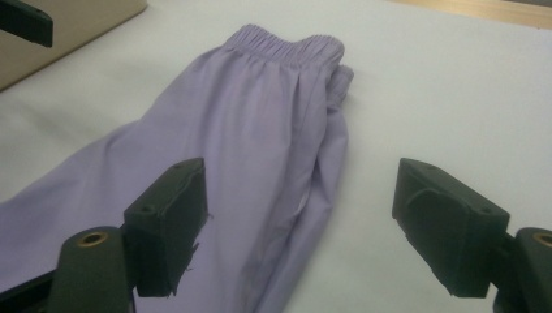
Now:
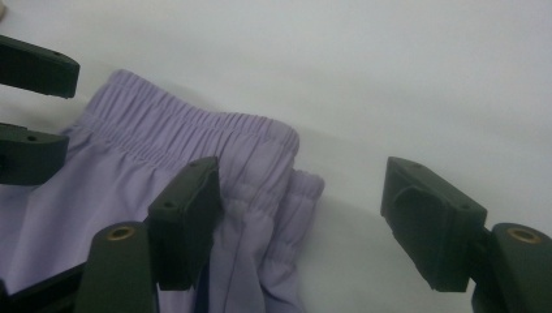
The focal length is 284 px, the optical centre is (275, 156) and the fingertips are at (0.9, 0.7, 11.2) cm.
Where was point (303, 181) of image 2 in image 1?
[344, 69]
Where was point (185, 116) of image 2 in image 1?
[282, 44]
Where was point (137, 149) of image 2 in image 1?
[257, 54]
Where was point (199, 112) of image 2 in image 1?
[289, 43]
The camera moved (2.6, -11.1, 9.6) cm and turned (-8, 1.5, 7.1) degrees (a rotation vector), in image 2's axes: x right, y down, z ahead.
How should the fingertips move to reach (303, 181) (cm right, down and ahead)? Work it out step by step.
In image 1: (344, 69)
Lens distortion: small
Without the rotation = (344, 69) rotated by (8, -1.5, -7.1) degrees = (326, 16)
Disparity in y = 16 - 181 = -165 px
Pixels from centre = 16 - 156 = -140 px
Depth = (focal length · move down - pixels from centre · move ahead) / disparity = (284 · (-11.1) - (-140) · 9.6) / (-165) = (-3152.4 - (-1344)) / (-165) = -1808.4 / (-165) = 11.0 cm
Right of the camera = (x - centre x) · depth / focal length = (303 - 275) · 11.0 / 284 = 1.1 cm
Down from the camera = (y - centre y) · depth / focal length = (181 - 156) · 11.0 / 284 = 1.0 cm
From the fingertips = (right, down, depth) - fingertips = (1.1, 1.0, 11.0) - (0.9, 0.7, 11.2) = (0.2, 0.3, -0.2) cm
Between the fingers? yes
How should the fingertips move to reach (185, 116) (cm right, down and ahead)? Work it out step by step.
In image 1: (282, 44)
Lens distortion: small
Without the rotation = (282, 44) rotated by (8, -1.5, -7.1) degrees = (257, -4)
Disparity in y = -4 - 116 = -120 px
Pixels from centre = -4 - 156 = -160 px
Depth = (focal length · move down - pixels from centre · move ahead) / disparity = (284 · (-11.1) - (-160) · 9.6) / (-120) = (-3152.4 - (-1536)) / (-120) = -1616.4 / (-120) = 13.5 cm
Right of the camera = (x - centre x) · depth / focal length = (185 - 275) · 13.5 / 284 = -4.3 cm
Down from the camera = (y - centre y) · depth / focal length = (116 - 156) · 13.5 / 284 = -1.9 cm
From the fingertips = (right, down, depth) - fingertips = (-4.3, -1.9, 13.5) - (0.9, 0.7, 11.2) = (-5.2, -2.6, 2.3) cm
Between the fingers? no
